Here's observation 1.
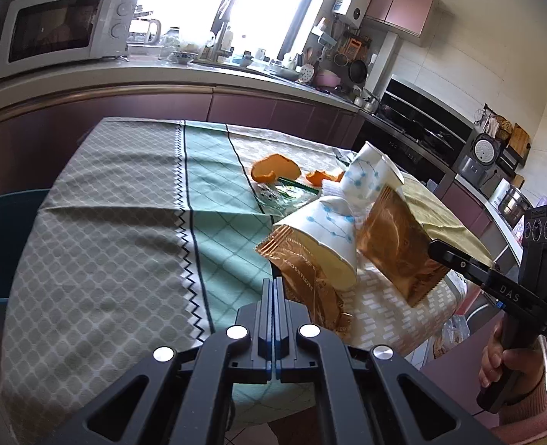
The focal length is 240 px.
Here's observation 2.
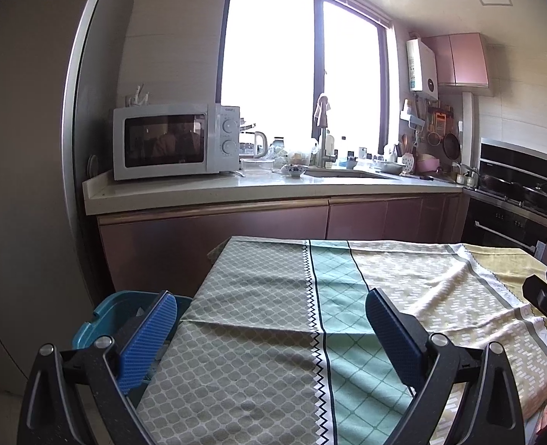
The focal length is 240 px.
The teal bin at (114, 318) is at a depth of 33.5 cm.
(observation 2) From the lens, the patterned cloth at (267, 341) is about 23.6 cm away.
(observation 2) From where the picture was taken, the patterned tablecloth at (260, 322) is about 26.5 cm away.
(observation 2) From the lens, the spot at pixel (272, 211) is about 71.2 cm away.
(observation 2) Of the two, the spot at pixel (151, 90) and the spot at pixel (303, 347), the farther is the spot at pixel (151, 90).
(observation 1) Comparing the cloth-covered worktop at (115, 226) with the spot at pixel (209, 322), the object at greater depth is the cloth-covered worktop at (115, 226).
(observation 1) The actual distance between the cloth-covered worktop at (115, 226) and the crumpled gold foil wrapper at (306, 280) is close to 16.9 cm.
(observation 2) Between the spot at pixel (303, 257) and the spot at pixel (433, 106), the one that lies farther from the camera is the spot at pixel (433, 106).
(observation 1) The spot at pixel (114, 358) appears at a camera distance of 10.1 cm.
